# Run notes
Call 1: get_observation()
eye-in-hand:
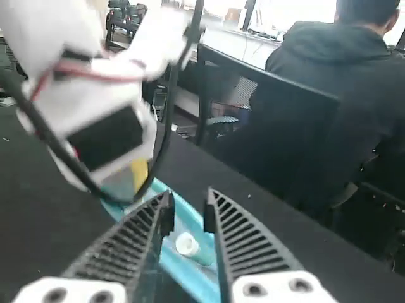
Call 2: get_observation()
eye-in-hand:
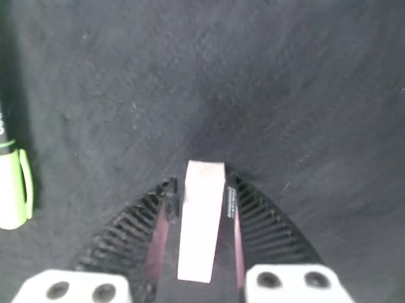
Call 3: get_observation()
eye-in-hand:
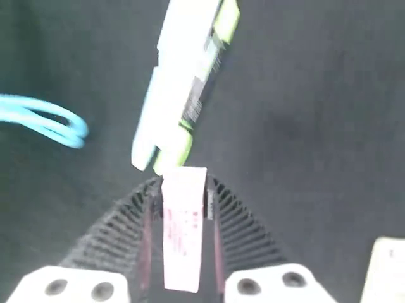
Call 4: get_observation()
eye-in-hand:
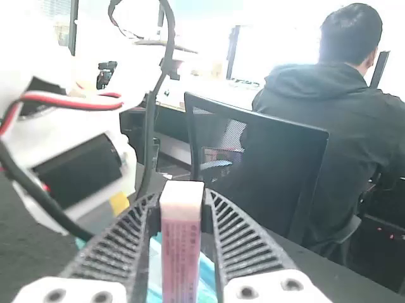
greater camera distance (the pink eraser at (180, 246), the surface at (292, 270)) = The pink eraser at (180, 246).
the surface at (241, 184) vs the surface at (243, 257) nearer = The surface at (243, 257).
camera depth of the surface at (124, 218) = 10.3 cm.
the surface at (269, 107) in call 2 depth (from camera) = 11.1 cm.
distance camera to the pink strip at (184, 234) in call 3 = 12.4 cm.
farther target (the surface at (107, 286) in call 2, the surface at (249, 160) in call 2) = The surface at (249, 160) in call 2.
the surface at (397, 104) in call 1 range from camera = 64.7 cm.
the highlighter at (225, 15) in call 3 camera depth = 21.8 cm.
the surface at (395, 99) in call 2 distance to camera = 10.7 cm.
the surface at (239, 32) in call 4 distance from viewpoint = 235.9 cm.
